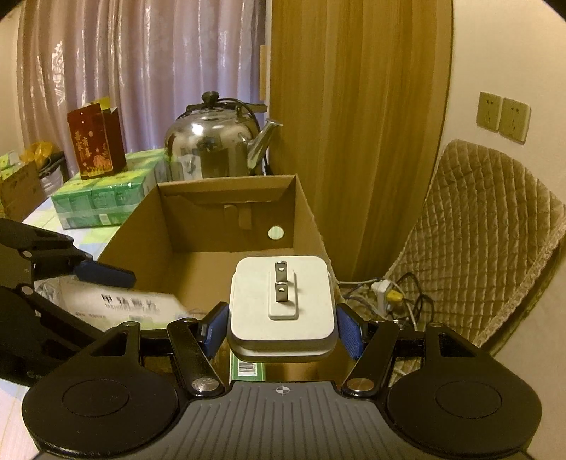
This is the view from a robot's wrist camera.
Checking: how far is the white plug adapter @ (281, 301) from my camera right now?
128 millimetres
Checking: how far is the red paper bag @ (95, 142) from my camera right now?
441 millimetres
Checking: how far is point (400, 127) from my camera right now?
632 millimetres
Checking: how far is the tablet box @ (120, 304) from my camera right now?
166 millimetres
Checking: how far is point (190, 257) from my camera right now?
426 millimetres
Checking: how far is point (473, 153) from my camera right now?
469 millimetres
